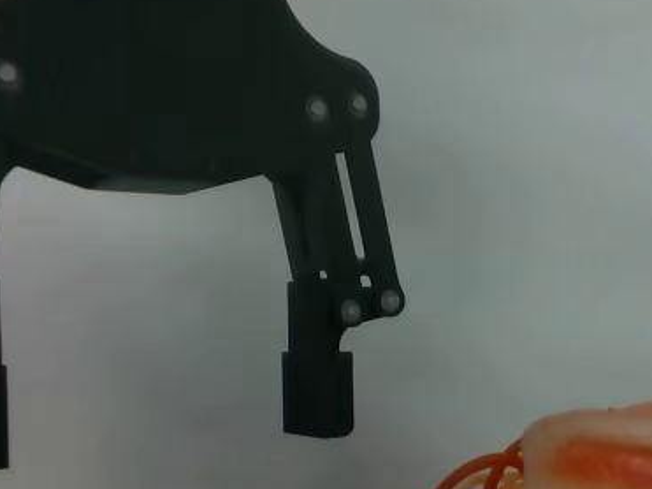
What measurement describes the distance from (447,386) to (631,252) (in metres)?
0.095

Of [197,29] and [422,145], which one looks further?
[422,145]

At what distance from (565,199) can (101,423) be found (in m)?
0.183

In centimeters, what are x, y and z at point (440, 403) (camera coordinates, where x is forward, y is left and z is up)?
(32.4, -3.5, -4.9)

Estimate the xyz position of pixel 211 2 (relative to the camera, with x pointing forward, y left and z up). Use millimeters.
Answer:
(176, 18, 38)

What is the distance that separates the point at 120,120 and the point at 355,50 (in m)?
0.250

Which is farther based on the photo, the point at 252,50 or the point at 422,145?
the point at 422,145

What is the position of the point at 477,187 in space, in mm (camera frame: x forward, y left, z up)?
(381, -54, 21)

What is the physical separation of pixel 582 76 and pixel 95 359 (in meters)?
0.225

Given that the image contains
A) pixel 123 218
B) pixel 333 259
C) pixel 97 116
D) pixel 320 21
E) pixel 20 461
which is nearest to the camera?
pixel 97 116

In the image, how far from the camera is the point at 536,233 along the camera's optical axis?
373mm

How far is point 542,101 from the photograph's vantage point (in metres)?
0.413

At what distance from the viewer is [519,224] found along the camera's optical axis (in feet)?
1.226

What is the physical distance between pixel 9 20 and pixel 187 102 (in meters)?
0.028

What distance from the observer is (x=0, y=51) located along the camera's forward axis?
16.5 cm

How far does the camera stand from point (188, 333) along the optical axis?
0.326 meters

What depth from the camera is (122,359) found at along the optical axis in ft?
1.040

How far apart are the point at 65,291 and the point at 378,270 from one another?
14.9 centimetres

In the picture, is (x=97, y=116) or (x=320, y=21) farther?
(x=320, y=21)

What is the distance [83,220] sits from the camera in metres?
0.344

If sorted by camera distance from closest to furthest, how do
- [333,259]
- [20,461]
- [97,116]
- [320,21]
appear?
[97,116] < [333,259] < [20,461] < [320,21]

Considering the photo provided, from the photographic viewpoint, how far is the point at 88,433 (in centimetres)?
30.2

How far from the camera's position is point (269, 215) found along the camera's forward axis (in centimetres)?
35.8
